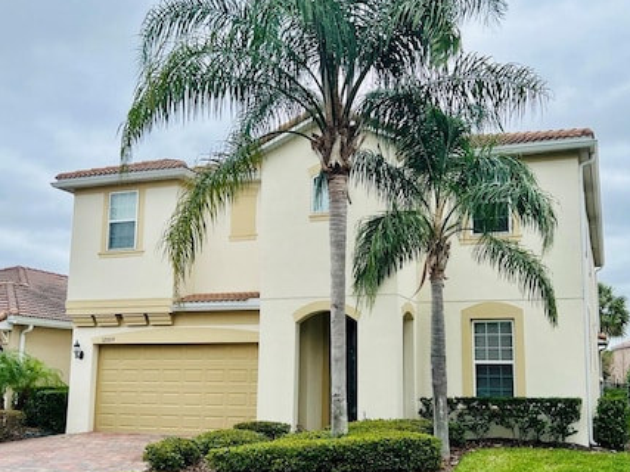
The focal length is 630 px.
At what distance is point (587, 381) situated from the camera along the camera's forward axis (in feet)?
42.7

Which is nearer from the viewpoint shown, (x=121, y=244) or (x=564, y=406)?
(x=564, y=406)

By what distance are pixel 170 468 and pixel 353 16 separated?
8.03 m

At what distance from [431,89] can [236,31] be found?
3.50 m

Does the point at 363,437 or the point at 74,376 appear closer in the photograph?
the point at 363,437

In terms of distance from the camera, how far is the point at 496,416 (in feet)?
42.9

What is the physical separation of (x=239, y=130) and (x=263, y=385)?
6079mm

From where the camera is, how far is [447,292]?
1440 centimetres

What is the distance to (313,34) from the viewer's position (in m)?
10.5

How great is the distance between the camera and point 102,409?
17.0 m

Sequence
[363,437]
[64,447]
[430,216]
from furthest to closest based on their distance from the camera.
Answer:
1. [64,447]
2. [430,216]
3. [363,437]

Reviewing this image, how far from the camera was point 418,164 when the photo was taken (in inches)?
444

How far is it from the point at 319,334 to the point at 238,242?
337 cm

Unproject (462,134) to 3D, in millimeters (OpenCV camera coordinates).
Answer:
(2614, -1781, 11172)

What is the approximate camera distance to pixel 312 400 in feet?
50.1

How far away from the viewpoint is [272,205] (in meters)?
15.1

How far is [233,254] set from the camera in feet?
55.7

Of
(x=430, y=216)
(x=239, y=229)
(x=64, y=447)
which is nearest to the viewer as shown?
(x=430, y=216)

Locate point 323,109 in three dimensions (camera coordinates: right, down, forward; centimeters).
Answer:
(16, -219, 1115)

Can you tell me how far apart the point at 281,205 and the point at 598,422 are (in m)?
8.52

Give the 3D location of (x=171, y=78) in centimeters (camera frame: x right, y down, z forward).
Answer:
(-227, -249, 1030)

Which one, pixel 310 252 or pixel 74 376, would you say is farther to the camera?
pixel 74 376

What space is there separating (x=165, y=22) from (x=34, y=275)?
17.4m
